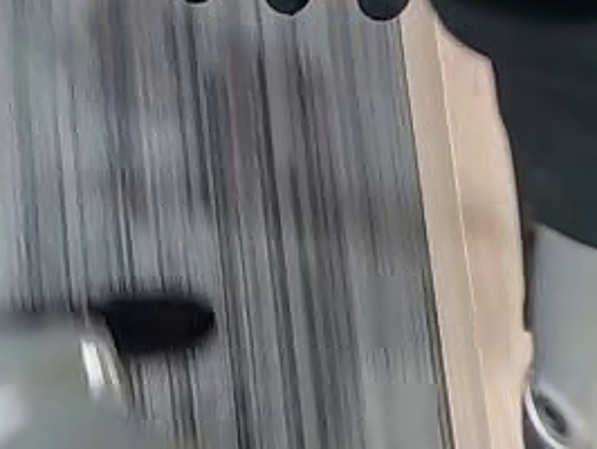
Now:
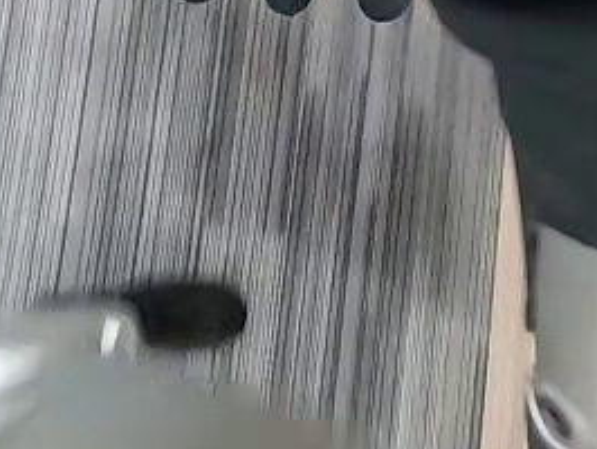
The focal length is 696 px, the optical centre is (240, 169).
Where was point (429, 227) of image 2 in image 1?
[346, 181]
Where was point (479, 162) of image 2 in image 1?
[379, 109]
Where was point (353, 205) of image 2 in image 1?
[268, 175]
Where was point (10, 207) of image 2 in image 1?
out of view
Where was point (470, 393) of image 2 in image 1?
[416, 329]
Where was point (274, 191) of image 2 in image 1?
[190, 179]
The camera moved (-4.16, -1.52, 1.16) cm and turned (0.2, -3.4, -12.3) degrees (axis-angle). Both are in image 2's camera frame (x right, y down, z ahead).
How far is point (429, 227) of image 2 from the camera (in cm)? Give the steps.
Match in image 1: (346, 181)
Lens distortion: small
Corrected for the turn = (346, 181) rotated by (-0.2, 3.4, 12.3) degrees = (383, 211)
Parallax in x = 383 − 429 = -46 px
Pixels from centre = 383 − 240 = 143 px
Depth = (focal length × move right − pixels from centre × move ahead) ÷ parallax = (696 × (-4.16) − 143 × 1.16) ÷ (-46) = (-2895.36 − 165.88) ÷ (-46) = -3061.24 ÷ (-46) = 66.5 cm
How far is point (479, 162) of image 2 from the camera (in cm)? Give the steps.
Match in image 1: (379, 109)
Lens distortion: small
Corrected for the turn = (379, 109) rotated by (-0.2, 3.4, 12.3) degrees = (432, 146)
Parallax in x = 432 − 479 = -47 px
Pixels from centre = 432 − 240 = 192 px
Depth = (focal length × move right − pixels from centre × move ahead) ÷ parallax = (696 × (-4.16) − 192 × 1.16) ÷ (-47) = (-2895.36 − 222.72) ÷ (-47) = -3118.08 ÷ (-47) = 66.3 cm
